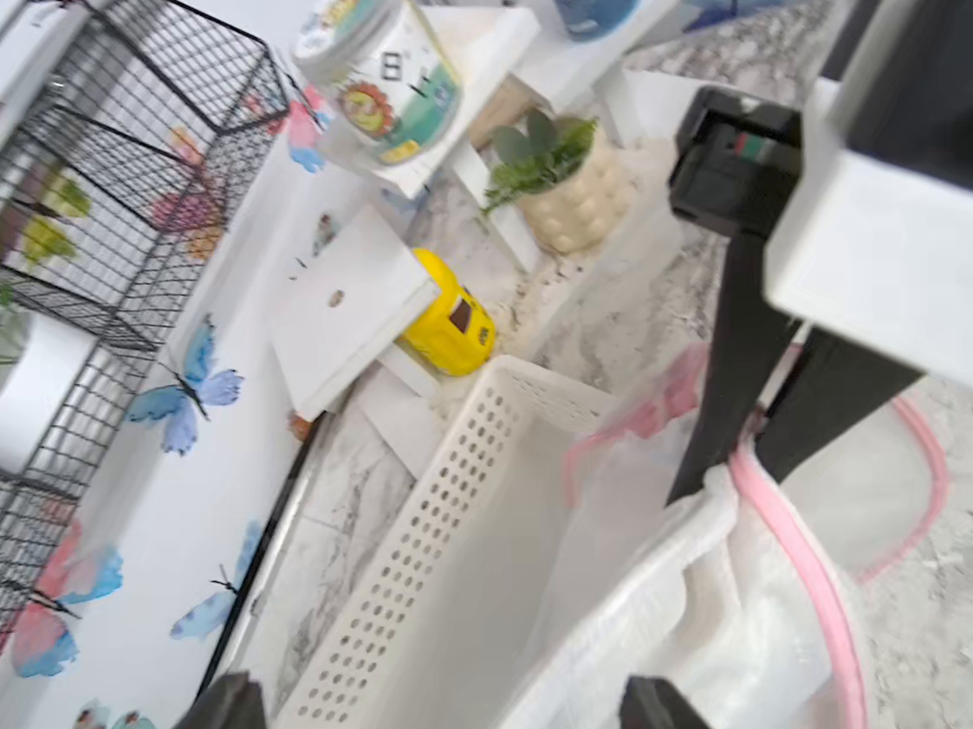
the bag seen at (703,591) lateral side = right
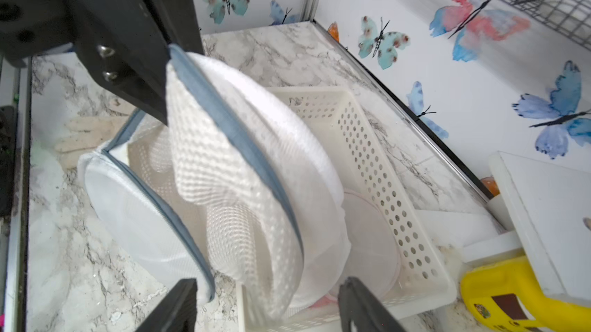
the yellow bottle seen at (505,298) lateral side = right
